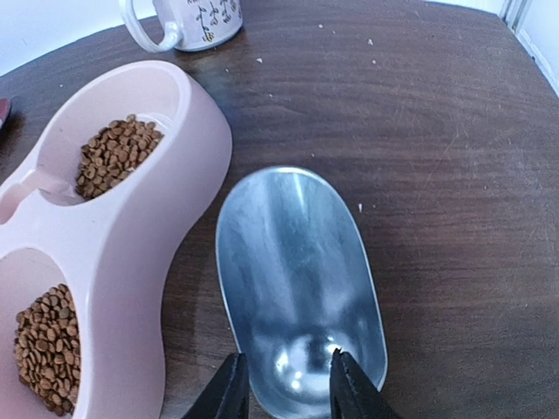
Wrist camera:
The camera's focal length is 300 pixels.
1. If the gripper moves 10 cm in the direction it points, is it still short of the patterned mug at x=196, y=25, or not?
Yes
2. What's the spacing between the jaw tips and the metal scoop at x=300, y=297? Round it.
Close to 3 cm.
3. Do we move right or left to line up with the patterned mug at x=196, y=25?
I'm going with left.
